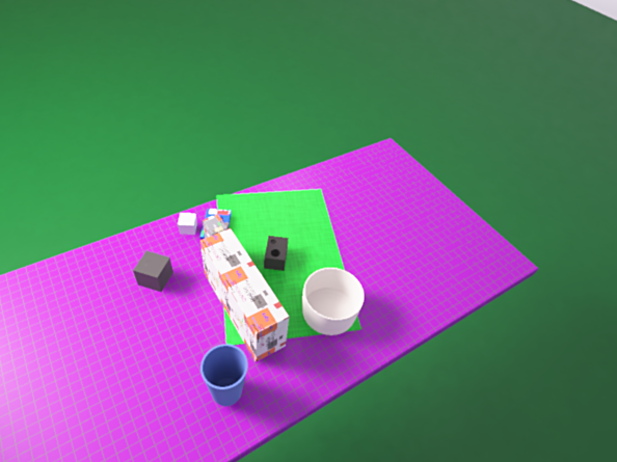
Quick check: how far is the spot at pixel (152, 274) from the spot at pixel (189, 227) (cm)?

15.1

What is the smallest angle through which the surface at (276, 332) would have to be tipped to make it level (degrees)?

90

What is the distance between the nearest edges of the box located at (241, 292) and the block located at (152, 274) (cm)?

6.3

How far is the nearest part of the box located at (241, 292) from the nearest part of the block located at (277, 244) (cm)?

5.0

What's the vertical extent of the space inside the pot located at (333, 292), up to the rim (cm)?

6.2

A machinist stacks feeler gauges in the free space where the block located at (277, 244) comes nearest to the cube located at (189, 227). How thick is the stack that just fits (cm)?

16.1

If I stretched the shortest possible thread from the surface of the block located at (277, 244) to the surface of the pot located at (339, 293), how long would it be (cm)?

7.1

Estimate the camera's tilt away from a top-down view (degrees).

41

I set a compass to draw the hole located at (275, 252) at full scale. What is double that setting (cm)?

2.0

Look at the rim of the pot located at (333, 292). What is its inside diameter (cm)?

10.8

